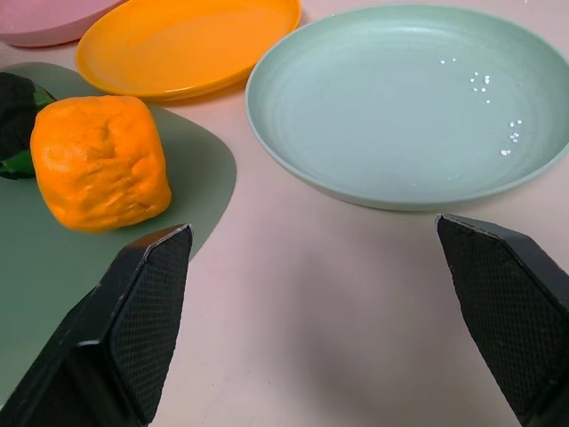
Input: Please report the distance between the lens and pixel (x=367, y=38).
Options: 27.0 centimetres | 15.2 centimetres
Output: 27.0 centimetres
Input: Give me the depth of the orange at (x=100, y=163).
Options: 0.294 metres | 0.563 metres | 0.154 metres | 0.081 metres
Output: 0.154 metres
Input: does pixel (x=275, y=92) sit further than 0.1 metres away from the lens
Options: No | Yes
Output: Yes
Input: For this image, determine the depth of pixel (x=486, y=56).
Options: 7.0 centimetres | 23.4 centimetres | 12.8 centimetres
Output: 23.4 centimetres
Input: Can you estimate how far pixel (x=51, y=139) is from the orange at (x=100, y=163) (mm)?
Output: 22 millimetres
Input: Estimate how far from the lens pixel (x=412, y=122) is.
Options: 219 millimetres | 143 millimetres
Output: 219 millimetres
